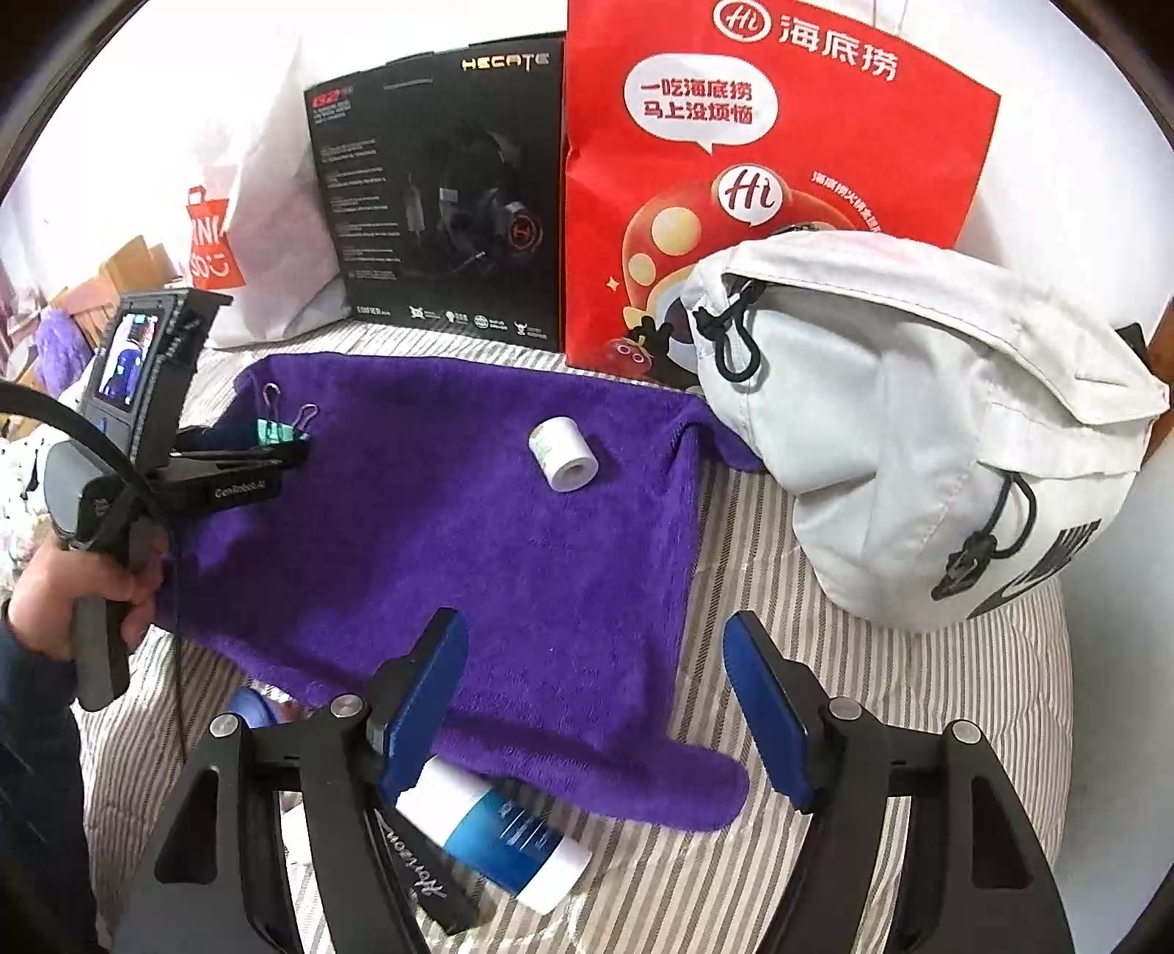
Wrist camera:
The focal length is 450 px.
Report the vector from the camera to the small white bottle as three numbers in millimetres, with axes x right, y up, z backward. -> [-53, -116, -135]
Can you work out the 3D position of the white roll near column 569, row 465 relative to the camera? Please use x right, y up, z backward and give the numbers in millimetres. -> [-14, 18, -235]
